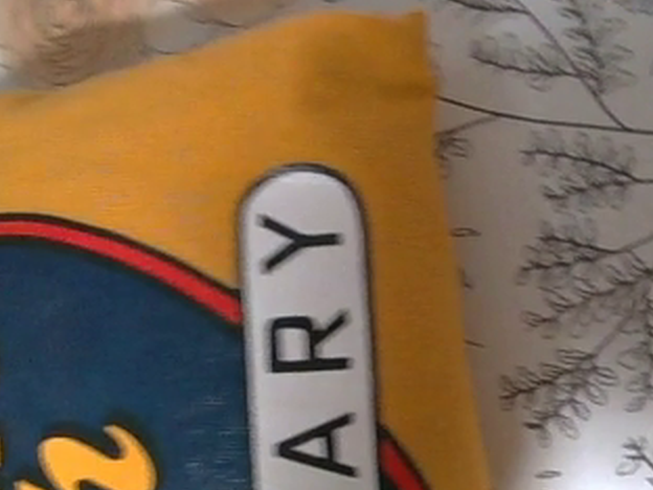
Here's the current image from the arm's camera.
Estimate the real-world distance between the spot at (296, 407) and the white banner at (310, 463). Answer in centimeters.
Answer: 0.8 cm
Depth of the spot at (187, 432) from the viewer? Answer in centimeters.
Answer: 12.2 cm
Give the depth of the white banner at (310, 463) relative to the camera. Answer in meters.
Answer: 0.116 m
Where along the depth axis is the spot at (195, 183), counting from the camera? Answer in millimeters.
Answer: 123 mm
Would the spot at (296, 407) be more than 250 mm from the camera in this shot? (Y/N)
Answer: N
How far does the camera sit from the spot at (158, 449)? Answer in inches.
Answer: 4.9 in
